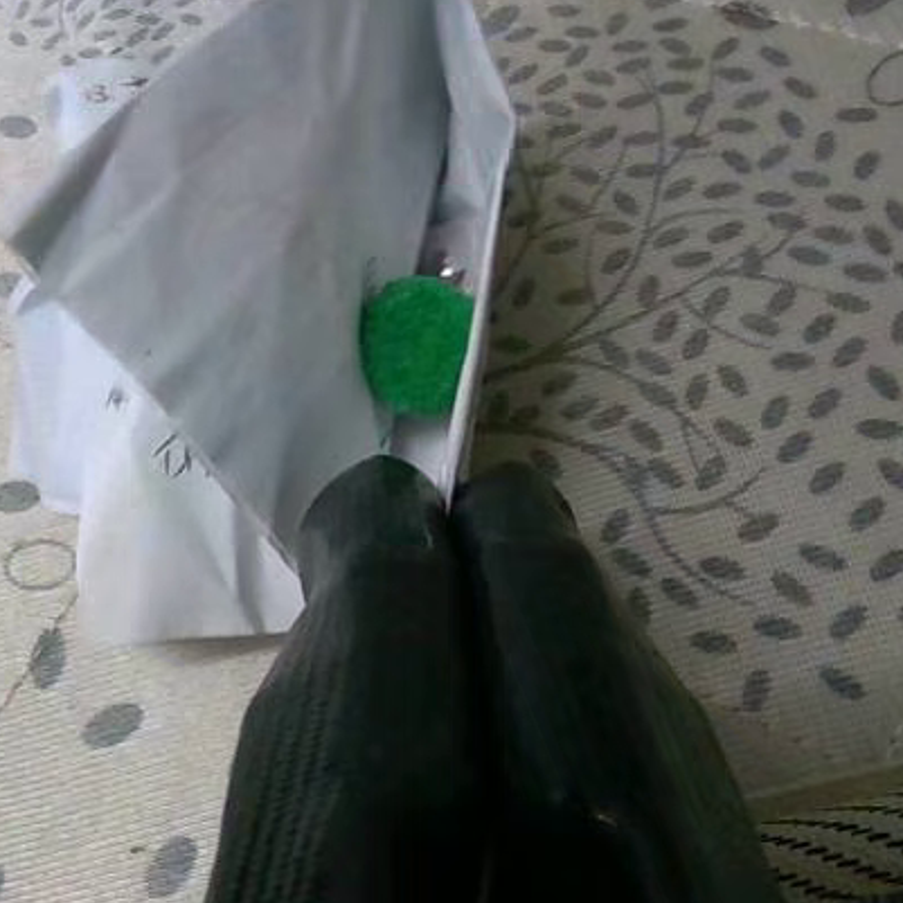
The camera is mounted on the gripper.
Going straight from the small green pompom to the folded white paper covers 1 inch.
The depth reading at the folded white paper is 4 inches.
